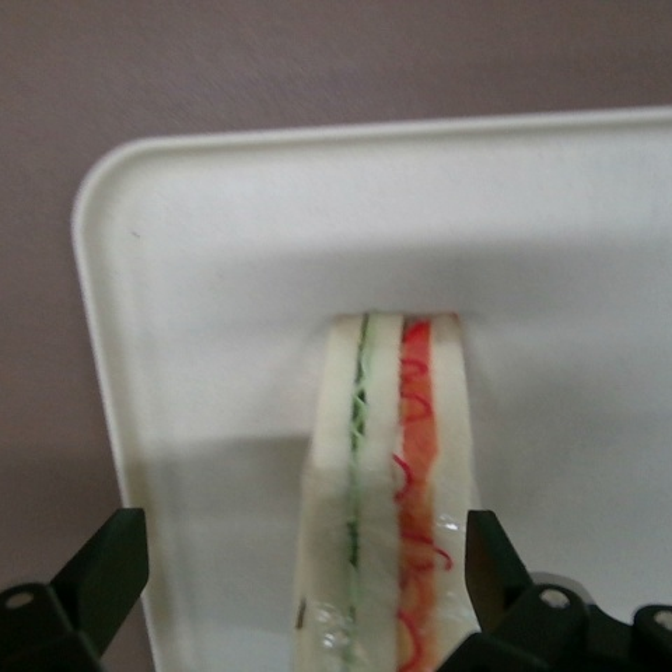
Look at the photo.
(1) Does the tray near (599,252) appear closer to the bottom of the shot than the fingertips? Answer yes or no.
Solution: No.
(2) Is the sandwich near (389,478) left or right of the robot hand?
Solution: Looks like right.
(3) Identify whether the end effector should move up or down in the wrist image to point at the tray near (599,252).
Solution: Go up.
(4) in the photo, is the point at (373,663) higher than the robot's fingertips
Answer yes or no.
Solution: No.
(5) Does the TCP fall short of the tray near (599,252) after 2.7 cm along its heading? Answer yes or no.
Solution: yes
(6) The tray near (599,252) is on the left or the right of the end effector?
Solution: Pretty sure it's right.
